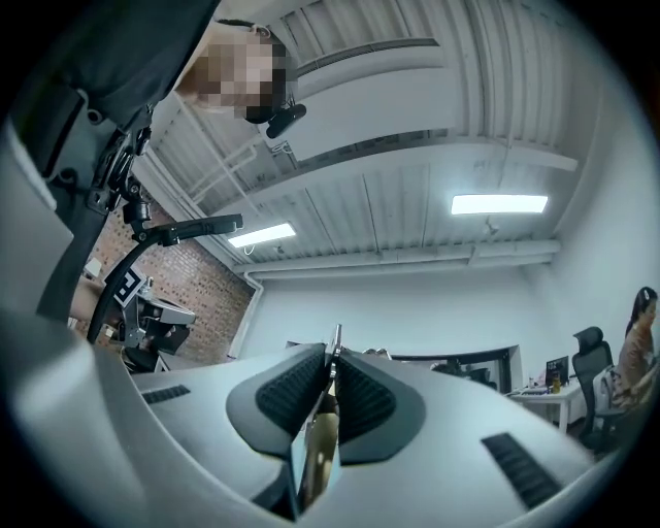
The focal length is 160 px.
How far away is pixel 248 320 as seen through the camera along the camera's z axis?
2.568m

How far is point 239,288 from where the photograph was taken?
2.896 m

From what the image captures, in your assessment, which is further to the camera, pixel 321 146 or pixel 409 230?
pixel 409 230

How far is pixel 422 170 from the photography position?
135.8cm

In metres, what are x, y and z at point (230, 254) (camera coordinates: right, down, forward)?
(-1.815, -0.160, 2.561)

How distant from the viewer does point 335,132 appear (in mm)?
1023

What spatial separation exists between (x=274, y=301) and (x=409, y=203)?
2.773 meters

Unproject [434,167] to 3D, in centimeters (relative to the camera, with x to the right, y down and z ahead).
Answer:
(108.3, -99.0, 128.9)

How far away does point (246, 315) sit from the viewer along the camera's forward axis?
263.5 cm

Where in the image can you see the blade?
(335,340)

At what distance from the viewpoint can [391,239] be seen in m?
2.244

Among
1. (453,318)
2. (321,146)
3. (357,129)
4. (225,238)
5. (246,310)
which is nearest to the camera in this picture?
(357,129)

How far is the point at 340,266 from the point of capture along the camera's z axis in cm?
225.0

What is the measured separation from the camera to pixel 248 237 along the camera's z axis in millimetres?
1847

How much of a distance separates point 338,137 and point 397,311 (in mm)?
2190

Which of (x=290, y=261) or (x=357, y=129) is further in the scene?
(x=290, y=261)

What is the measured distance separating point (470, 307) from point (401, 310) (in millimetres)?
1010

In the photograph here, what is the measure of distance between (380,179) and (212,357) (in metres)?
3.686
